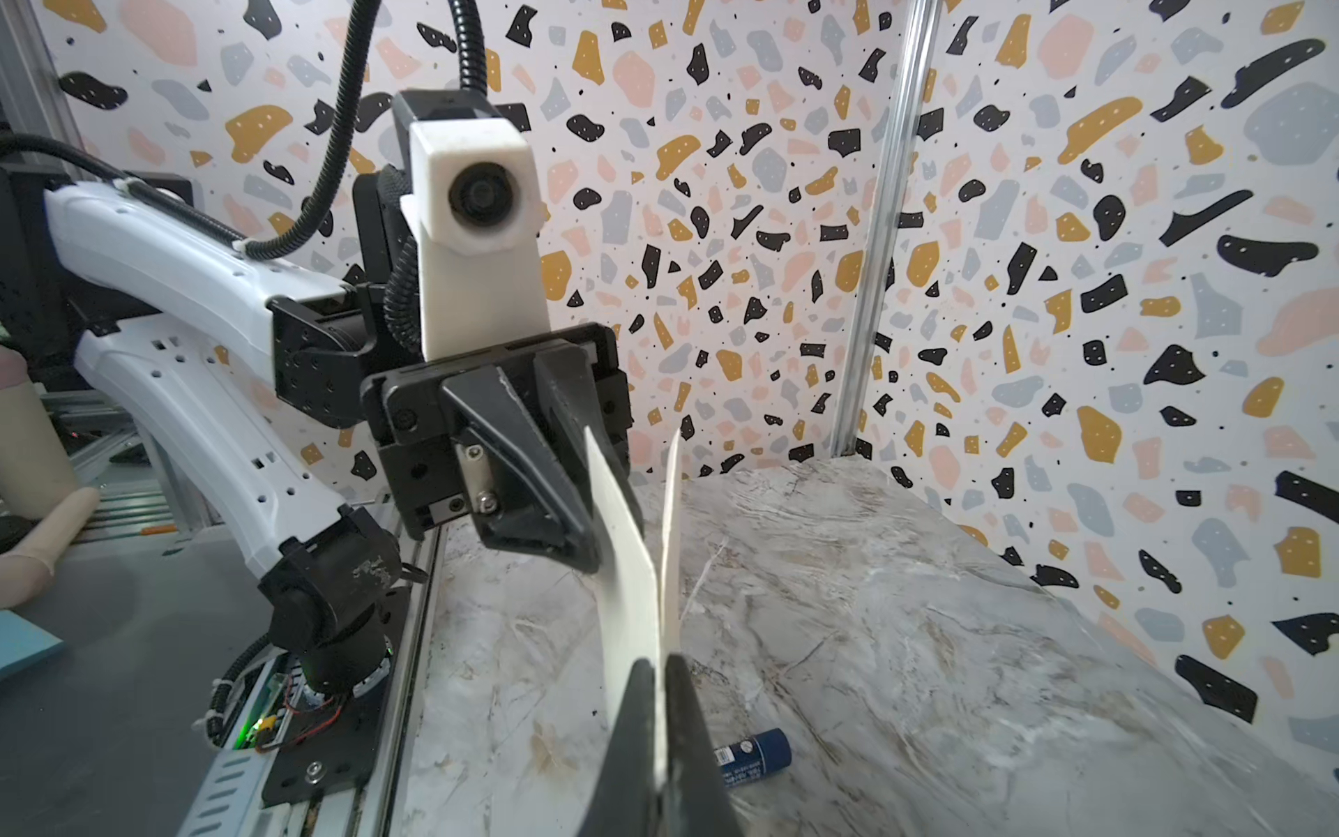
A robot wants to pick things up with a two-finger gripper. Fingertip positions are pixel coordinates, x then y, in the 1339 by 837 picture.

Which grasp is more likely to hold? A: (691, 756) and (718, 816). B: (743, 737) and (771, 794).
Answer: B

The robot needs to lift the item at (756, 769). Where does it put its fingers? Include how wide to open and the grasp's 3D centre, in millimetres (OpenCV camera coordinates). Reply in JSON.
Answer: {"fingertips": [[706, 787], [803, 745]], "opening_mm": 89, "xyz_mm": [78, 261, 374]}

